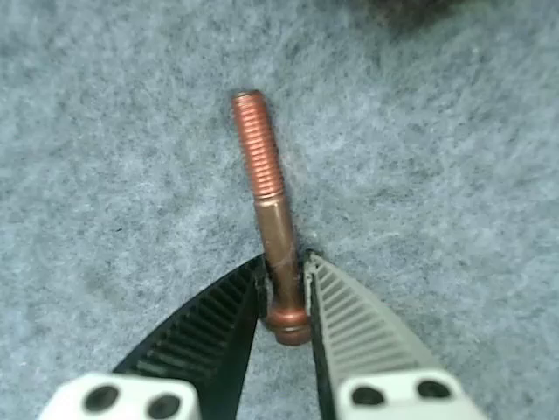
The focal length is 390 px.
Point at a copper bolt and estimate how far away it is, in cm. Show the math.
Pixel: (272, 218)
Edges: (250, 91), (291, 345)
Span in the image = √((291 − 250)² + (345 − 91)²) = 257 px
Physical span ≈ 7.6 cm
Distance = focal length × physical span ÷ span in the image = 390 × 7.6 ÷ 257 = 11.5 cm
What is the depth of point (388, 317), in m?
0.095
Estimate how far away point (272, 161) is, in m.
0.108
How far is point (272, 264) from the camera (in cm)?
11.8
